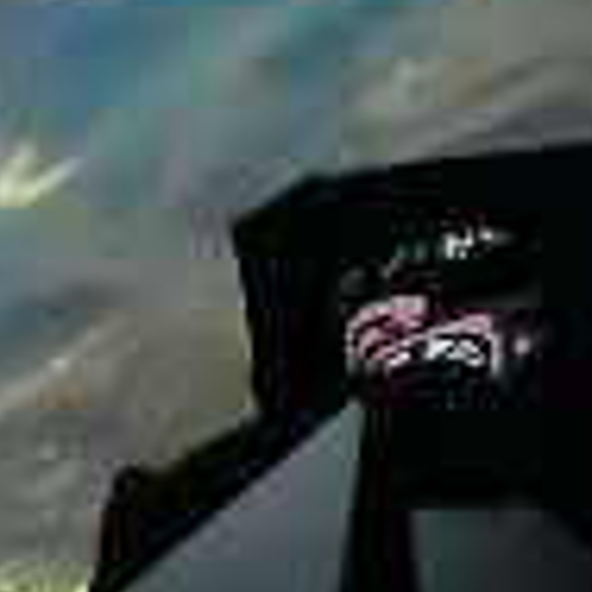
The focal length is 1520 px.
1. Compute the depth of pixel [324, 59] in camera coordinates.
55.2cm.
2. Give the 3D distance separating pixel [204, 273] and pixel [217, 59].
7.8cm.
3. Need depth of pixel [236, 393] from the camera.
55.7cm.
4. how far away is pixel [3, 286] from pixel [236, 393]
9.2cm.
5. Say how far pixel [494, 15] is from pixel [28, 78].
17.2cm.
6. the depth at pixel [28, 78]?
54.3cm.
